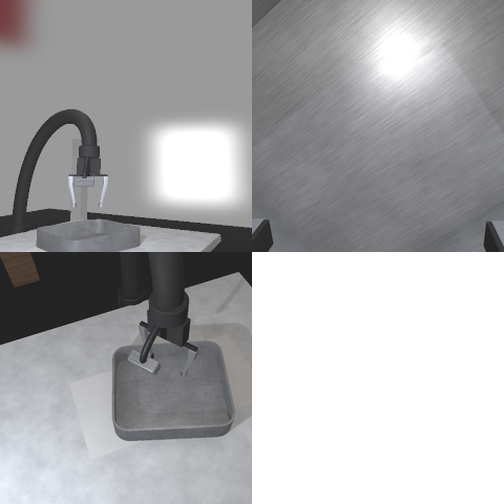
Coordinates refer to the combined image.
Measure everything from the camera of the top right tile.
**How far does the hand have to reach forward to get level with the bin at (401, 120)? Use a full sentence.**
Counting only the direction the gripper points, the bin at (401, 120) is ahead of the jaw tips by 11.8 cm.

